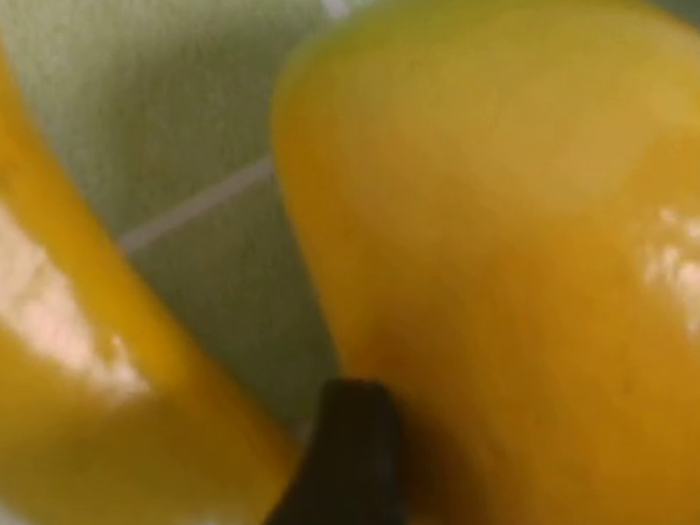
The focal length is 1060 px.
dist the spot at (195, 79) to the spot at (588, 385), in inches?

3.0

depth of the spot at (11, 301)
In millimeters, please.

110

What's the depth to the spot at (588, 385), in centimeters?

9.7

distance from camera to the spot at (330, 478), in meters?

0.090

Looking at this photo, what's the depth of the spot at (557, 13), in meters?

0.108

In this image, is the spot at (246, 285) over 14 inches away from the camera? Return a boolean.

False

